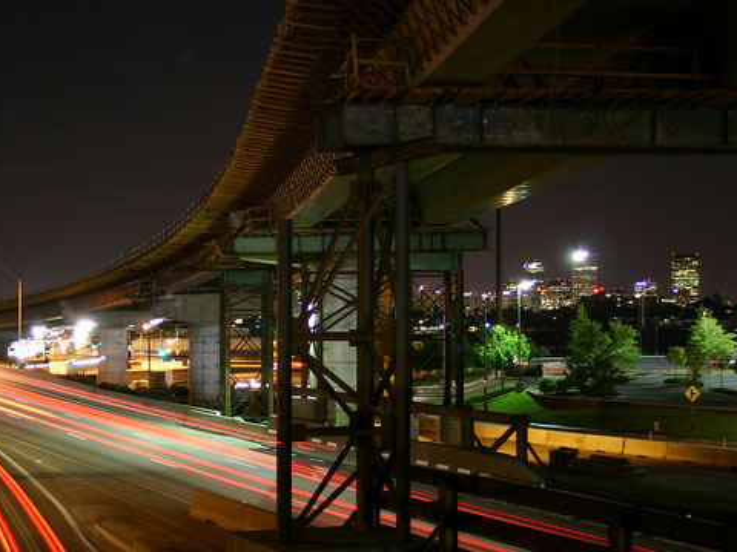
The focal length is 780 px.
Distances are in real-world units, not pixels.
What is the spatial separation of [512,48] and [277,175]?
2014cm

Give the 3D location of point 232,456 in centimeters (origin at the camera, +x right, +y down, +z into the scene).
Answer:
(-516, 684, 2926)

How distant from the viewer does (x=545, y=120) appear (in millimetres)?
11136

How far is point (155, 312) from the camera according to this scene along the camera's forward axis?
59245 mm

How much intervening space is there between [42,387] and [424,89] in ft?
159

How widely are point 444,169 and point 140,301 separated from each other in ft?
140

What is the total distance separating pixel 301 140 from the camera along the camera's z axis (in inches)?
973

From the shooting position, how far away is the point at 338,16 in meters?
13.9

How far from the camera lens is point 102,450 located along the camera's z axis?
98.4 feet

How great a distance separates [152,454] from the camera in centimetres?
2923

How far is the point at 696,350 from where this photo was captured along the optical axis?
177ft

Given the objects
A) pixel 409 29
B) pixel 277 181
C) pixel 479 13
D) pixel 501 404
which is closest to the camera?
pixel 479 13

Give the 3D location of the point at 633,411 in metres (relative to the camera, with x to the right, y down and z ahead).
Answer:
(15.13, 7.77, 45.11)

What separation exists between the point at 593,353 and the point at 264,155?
34.7 meters

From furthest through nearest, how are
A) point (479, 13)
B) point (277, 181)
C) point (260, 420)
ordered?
1. point (260, 420)
2. point (277, 181)
3. point (479, 13)

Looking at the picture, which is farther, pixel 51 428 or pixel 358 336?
pixel 51 428

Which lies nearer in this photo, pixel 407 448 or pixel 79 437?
pixel 407 448

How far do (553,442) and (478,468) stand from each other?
63.1 feet

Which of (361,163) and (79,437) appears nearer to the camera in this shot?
(361,163)

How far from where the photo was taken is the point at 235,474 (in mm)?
25380

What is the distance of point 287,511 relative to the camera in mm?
9676

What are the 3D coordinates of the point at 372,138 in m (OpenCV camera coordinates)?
(0.05, -1.85, 10.47)

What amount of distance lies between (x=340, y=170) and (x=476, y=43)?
250 cm
